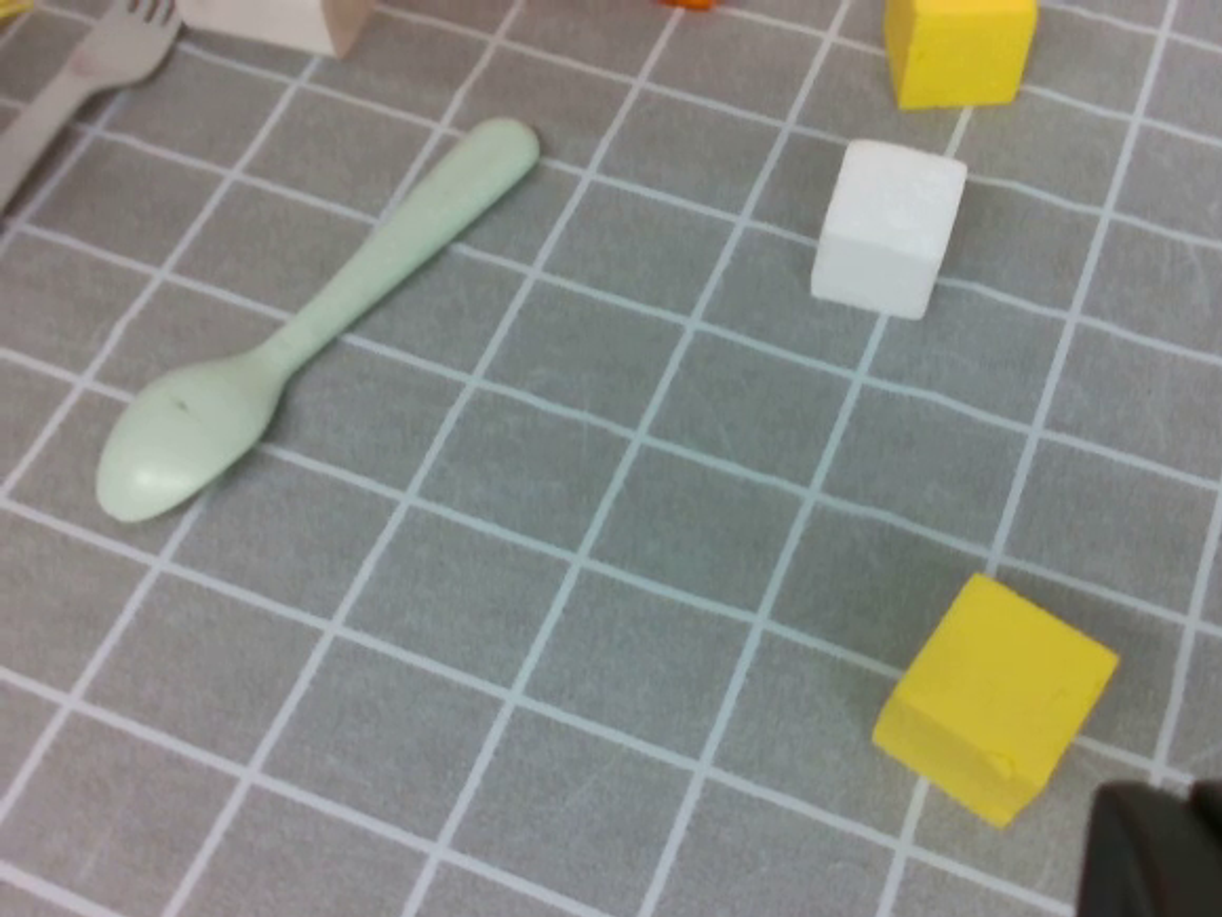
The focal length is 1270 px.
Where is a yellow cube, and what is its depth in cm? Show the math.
Location: (1003, 684)
Endpoints: (939, 786), (1046, 614)
Size in the image = √((1046 − 939)² + (786 − 614)²) = 203 px
Actual size ≈ 4.6 cm
Distance from the camera = focal length × actual size / size in the image = 1270 × 4.6 / 203 = 28.8 cm
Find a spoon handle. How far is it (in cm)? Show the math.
Location: (498, 148)
Endpoints: (281, 370), (523, 127)
Size in the image = √((523 − 281)² + (370 − 127)²) = 343 px
Actual size ≈ 10.0 cm
Distance from the camera = focal length × actual size / size in the image = 1270 × 10.0 / 343 = 37.0 cm
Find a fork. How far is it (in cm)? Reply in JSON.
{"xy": [129, 43], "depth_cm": 39.4}
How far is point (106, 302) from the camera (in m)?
0.352
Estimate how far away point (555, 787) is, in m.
0.291
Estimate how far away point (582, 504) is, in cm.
32.4
